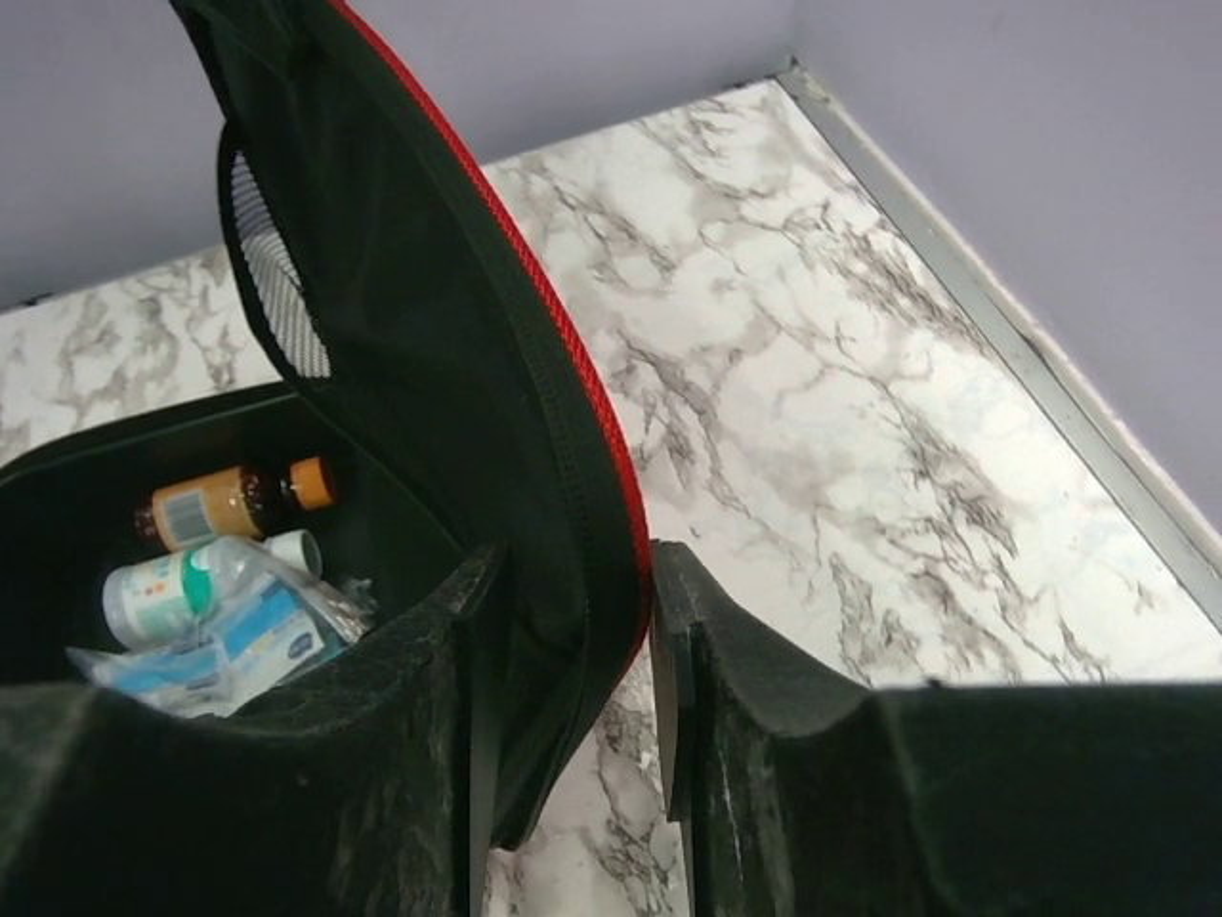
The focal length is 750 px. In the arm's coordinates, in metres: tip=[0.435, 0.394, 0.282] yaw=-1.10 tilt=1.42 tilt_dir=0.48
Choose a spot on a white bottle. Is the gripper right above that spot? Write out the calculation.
White bottle: at (155, 600)
Going straight down, the gripper lands at: (580, 554)
Error right in the picture ≈ -0.237 m
Error up in the picture ≈ 0.075 m, ignoring height (the point only appears below the landing spot because of the viewpoint)
Picture right, in the arm's axes = (cos(yaw), sin(yaw)) = (cos(-1.10), sin(-1.10)) = (0.454, -0.891)
Picture up, in the arm's axes = (-sin(yaw), cos(yaw)) = (0.891, 0.454)
Move = error right · picture right + error up · picture up = -0.237 · (0.454, -0.891) + 0.075 · (0.891, 0.454) = (-0.041, 0.245) m
New position = tip + move = (0.435, 0.394) + (-0.041, 0.245) = (0.394, 0.639) m
Length of the move = √((-0.041)² + 0.245²) = 0.248 m
Lined up (within 0.02 m)? 0.248 ≥ 0.02, so no
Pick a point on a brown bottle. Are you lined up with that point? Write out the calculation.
Brown bottle: at (249, 501)
Going straight down, the gripper lands at: (580, 554)
Error right in the picture ≈ -0.203 m
Error up in the picture ≈ 0.132 m
Picture right, in the arm's axes = (cos(yaw), sin(yaw)) = (cos(-1.10), sin(-1.10)) = (0.454, -0.891)
Picture up, in the arm's axes = (-sin(yaw), cos(yaw)) = (0.891, 0.454)
Move = error right · picture right + error up · picture up = -0.203 · (0.454, -0.891) + 0.132 · (0.891, 0.454) = (0.025, 0.241) m
New position = tip + move = (0.435, 0.394) + (0.025, 0.241) = (0.460, 0.635) m
Length of the move = √(0.025² + 0.241²) = 0.242 m
Lined up (within 0.02 m)? 0.242 ≥ 0.02, so no
